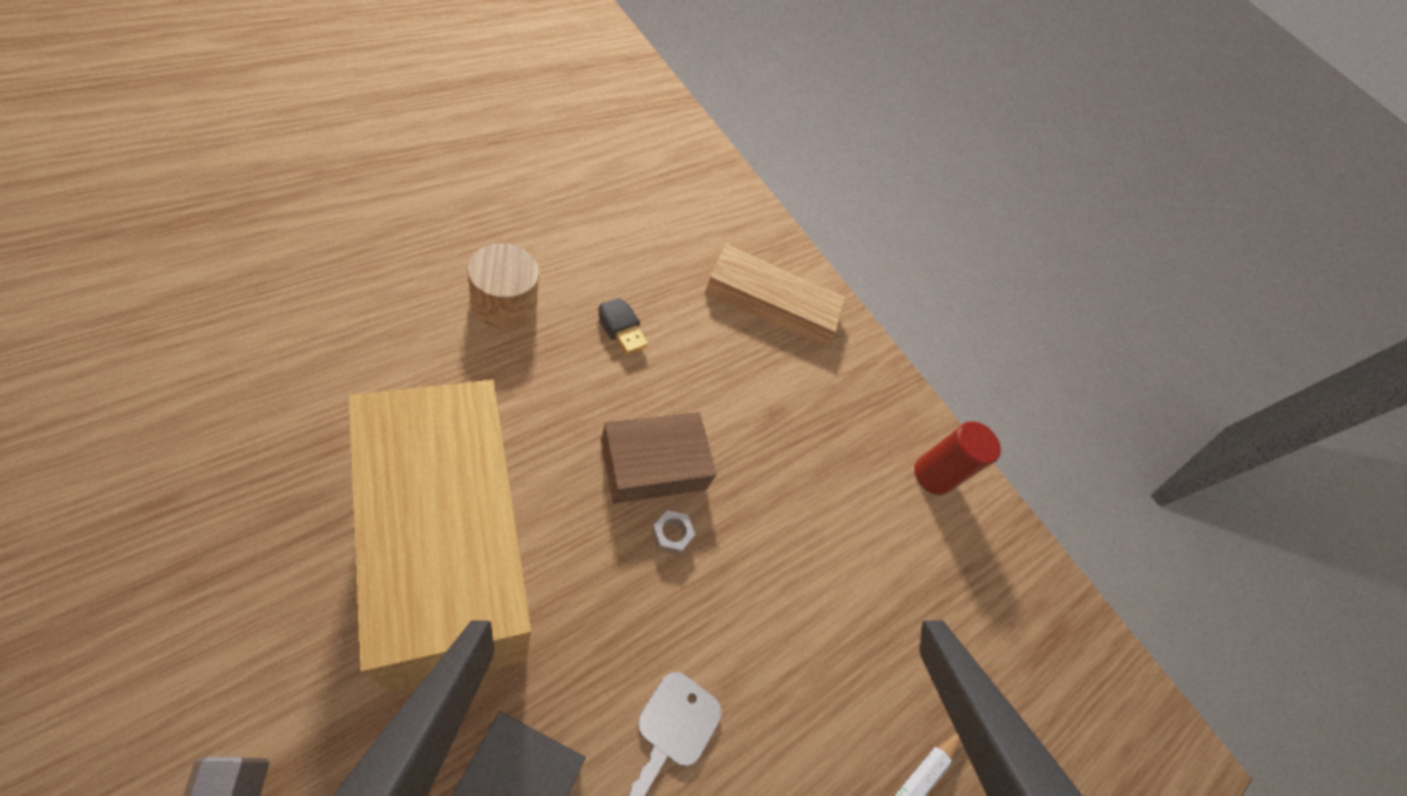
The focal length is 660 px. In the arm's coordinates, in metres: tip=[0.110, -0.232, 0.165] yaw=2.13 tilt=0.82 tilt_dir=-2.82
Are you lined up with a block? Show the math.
Block: at (520, 763)
Going straight down, the gripper lands at: (632, 689)
Error right in the picture: about -0.040 m
Error up in the picture: about -0.026 m
Picture right, in the arm's axes = (cos(yaw), sin(yaw)) = (cos(2.13), sin(2.13)) = (-0.531, 0.848)
Picture up, in the arm's axes = (-sin(yaw), cos(yaw)) = (-0.848, -0.531)
Move = error right * picture right + error up * picture up = -0.040 * (-0.531, 0.848) + (-0.026) * (-0.848, -0.531) = (0.043, -0.020) m
New position = tip + move = (0.110, -0.232) + (0.043, -0.020) = (0.153, -0.252) m
Distance to move = sqrt(0.043^2 + (-0.020)^2) = 0.047 m
Lined up (within 0.02 m)? 0.047 >= 0.02, so no
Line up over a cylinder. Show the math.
Cylinder: at (958, 458)
Going straight down, the gripper lands at: (632, 689)
Error right in the picture: about 0.143 m
Error up in the picture: about 0.100 m
Picture right, in the arm's axes = (cos(yaw), sin(yaw)) = (cos(2.13), sin(2.13)) = (-0.531, 0.848)
Picture up, in the arm's axes = (-sin(yaw), cos(yaw)) = (-0.848, -0.531)
Move = error right * picture right + error up * picture up = 0.143 * (-0.531, 0.848) + 0.100 * (-0.848, -0.531) = (-0.161, 0.068) m
New position = tip + move = (0.110, -0.232) + (-0.161, 0.068) = (-0.051, -0.164) m
Distance to move = sqrt((-0.161)^2 + 0.068^2) = 0.175 m
Lined up to begin with (within 0.02 m)? 0.175 >= 0.02, so no
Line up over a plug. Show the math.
Plug: at (623, 325)
Going straight down, the gripper lands at: (632, 689)
Error right in the picture: about -0.015 m
Error up in the picture: about 0.166 m
Picture right, in the arm's axes = (cos(yaw), sin(yaw)) = (cos(2.13), sin(2.13)) = (-0.531, 0.848)
Picture up, in the arm's axes = (-sin(yaw), cos(yaw)) = (-0.848, -0.531)
Move = error right * picture right + error up * picture up = -0.015 * (-0.531, 0.848) + 0.166 * (-0.848, -0.531) = (-0.133, -0.101) m
New position = tip + move = (0.110, -0.232) + (-0.133, -0.101) = (-0.023, -0.333) m
Distance to move = sqrt((-0.133)^2 + (-0.101)^2) = 0.167 m
Lined up to begin with (within 0.02 m)? 0.167 >= 0.02, so no
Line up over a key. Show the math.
Key: at (676, 725)
Going straight down, the gripper lands at: (632, 689)
Error right in the picture: about 0.017 m
Error up in the picture: about -0.012 m
Picture right, in the arm's axes = (cos(yaw), sin(yaw)) = (cos(2.13), sin(2.13)) = (-0.531, 0.848)
Picture up, in the arm's axes = (-sin(yaw), cos(yaw)) = (-0.848, -0.531)
Move = error right * picture right + error up * picture up = 0.017 * (-0.531, 0.848) + (-0.012) * (-0.848, -0.531) = (0.001, 0.021) m
New position = tip + move = (0.110, -0.232) + (0.001, 0.021) = (0.111, -0.211) m
Distance to move = sqrt(0.001^2 + 0.021^2) = 0.021 m
Lined up to begin with (within 0.02 m)? 0.021 >= 0.02, so no
